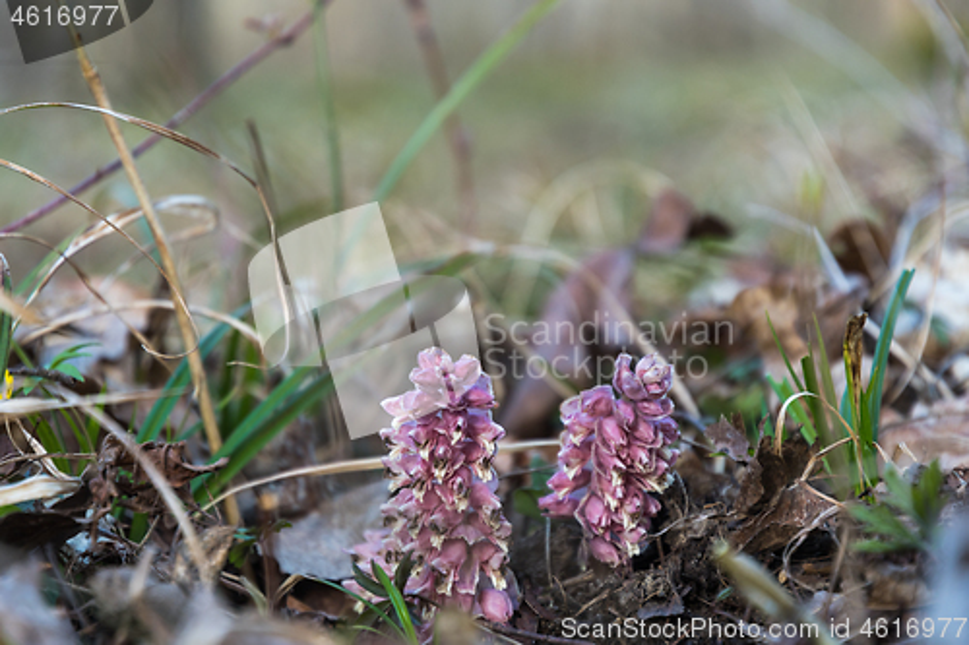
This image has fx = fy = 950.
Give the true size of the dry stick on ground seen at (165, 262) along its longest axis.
~194 mm

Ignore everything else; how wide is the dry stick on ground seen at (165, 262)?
~4 mm

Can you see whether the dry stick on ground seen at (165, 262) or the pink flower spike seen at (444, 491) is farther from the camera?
The dry stick on ground

